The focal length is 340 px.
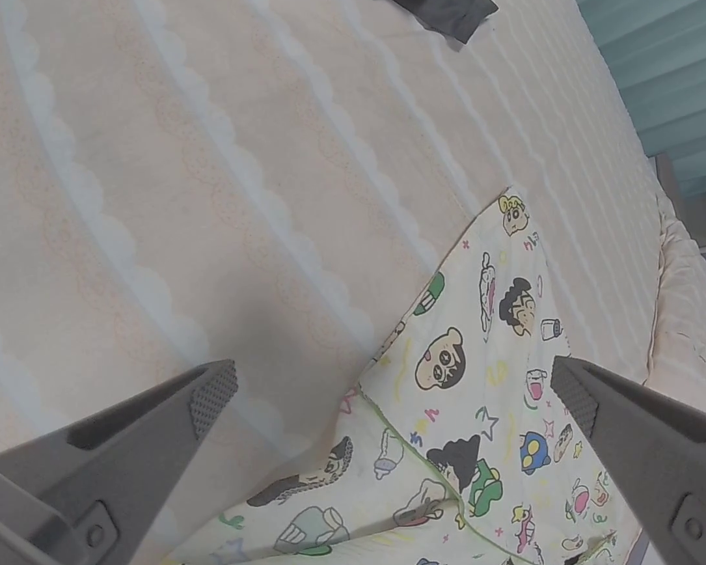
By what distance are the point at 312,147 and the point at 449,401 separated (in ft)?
0.644

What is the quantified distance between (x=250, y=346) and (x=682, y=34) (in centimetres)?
156.4

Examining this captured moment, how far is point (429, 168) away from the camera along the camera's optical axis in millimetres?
249

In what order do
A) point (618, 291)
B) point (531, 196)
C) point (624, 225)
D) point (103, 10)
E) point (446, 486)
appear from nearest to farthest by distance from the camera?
point (103, 10), point (446, 486), point (531, 196), point (618, 291), point (624, 225)

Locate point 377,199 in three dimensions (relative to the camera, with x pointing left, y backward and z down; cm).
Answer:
(-1.6, -22.1, -5.5)

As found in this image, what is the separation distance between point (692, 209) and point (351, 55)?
5.585 ft

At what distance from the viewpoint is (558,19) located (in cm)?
51.4

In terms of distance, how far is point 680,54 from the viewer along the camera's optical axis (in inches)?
27.00

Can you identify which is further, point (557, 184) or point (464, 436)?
point (557, 184)

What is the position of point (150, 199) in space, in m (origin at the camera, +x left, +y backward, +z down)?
(0.101, -0.151, -0.036)

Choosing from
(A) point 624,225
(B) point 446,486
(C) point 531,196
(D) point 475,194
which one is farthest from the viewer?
(A) point 624,225

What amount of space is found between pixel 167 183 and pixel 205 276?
0.051 meters

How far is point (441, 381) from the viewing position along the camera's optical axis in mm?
233

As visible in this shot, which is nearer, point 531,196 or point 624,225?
point 531,196

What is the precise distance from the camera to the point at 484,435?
25.6 centimetres

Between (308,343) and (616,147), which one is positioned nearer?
(308,343)

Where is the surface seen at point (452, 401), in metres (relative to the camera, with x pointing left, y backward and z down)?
(-0.069, -0.236, 0.087)

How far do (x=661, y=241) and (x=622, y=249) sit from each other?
1.320ft

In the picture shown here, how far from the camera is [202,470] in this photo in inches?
6.24

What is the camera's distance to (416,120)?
244mm

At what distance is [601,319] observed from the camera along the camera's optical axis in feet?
1.371

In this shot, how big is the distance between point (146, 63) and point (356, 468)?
0.858 ft

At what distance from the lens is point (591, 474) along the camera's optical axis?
35.8 centimetres
